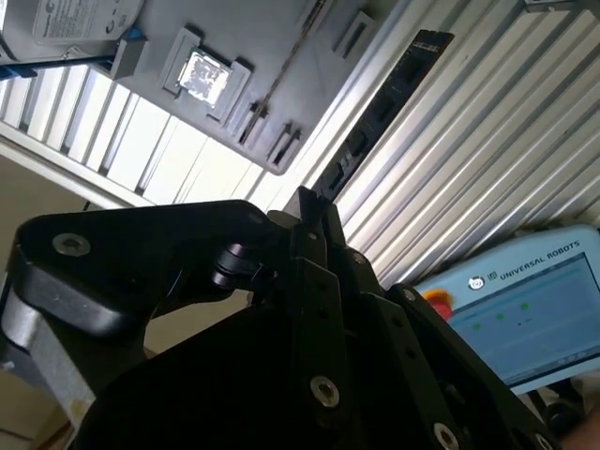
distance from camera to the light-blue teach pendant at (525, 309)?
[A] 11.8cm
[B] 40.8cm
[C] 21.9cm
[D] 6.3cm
B
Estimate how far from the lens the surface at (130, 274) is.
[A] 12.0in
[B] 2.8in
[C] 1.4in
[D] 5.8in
B
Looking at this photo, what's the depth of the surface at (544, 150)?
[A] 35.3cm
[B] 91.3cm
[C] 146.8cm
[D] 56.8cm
A
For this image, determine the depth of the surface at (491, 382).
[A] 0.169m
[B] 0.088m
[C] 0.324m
B
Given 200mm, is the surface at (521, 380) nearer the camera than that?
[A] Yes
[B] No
B
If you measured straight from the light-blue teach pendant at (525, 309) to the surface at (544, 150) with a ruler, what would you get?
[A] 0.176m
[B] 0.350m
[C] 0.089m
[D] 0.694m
A
